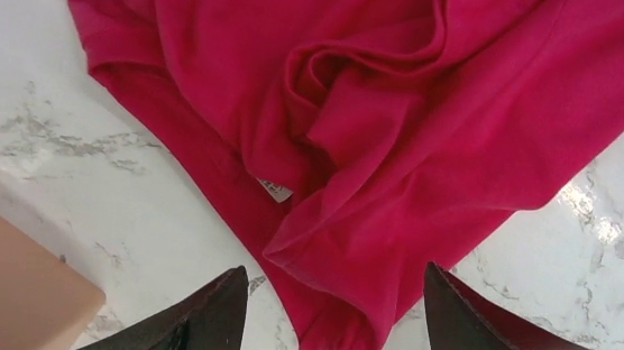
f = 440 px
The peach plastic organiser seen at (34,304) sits 21.3 cm from the camera.
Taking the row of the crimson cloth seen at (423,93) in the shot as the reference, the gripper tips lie below it.
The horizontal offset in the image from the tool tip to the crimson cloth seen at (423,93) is 4.2 cm right.
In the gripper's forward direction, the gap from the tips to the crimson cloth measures 10.0 cm.
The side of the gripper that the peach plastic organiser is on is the left.
